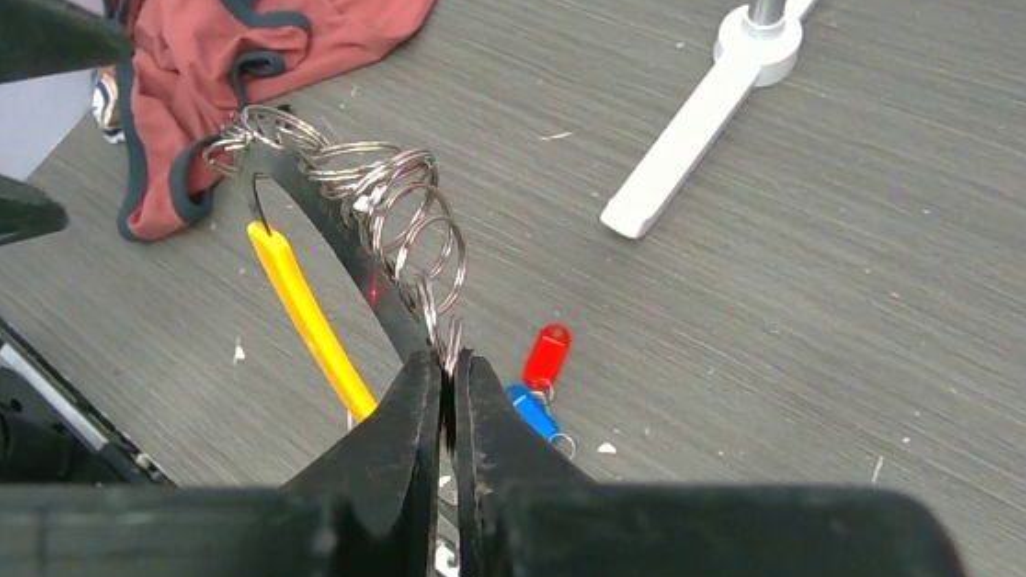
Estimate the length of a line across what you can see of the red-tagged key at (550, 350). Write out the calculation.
Physical size ~ 4.6 cm
Opposite edges: (534, 388), (561, 326)
Apparent size = sqrt((561 - 534)**2 + (388 - 326)**2) = 68 px
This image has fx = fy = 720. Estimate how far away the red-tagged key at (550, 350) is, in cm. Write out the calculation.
Distance from the camera = focal length * physical size / apparent size = 720 * 4.6 / 68 = 48.7 cm
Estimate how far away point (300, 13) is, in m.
0.641
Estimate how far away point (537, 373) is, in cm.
47.6
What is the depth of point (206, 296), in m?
0.572
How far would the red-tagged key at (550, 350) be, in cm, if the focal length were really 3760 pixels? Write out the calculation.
Distance from the camera = focal length * physical size / apparent size = 3760 * 4.6 / 68 = 254.4 cm
